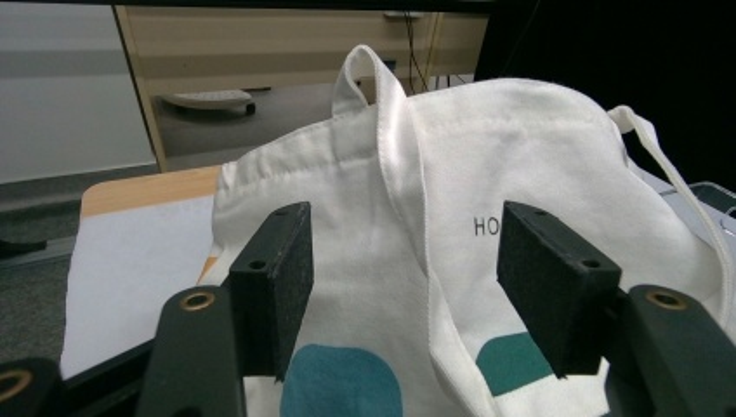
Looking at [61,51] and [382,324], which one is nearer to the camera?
[382,324]

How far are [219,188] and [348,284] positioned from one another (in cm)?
13.1

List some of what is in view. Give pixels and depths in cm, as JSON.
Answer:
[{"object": "bag", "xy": [452, 216], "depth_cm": 18.8}]

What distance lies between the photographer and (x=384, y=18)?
1.493 metres

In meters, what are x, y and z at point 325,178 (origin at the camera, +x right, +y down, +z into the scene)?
(-0.025, -0.018, 0.219)

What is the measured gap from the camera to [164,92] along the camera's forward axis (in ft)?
4.300

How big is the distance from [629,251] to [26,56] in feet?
4.822

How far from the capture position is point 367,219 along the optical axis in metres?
0.201

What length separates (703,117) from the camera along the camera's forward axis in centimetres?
104.0

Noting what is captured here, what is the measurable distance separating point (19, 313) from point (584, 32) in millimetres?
1962

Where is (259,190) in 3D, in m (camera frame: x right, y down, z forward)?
(-0.069, -0.012, 0.238)

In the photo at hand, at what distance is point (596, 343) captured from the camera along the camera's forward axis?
0.234 ft

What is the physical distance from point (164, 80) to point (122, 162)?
0.338 meters

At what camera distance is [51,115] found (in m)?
1.164

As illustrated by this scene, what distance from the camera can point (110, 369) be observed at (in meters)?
0.064

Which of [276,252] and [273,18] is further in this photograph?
[273,18]

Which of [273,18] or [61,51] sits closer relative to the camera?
[61,51]

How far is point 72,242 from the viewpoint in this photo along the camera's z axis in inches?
45.49
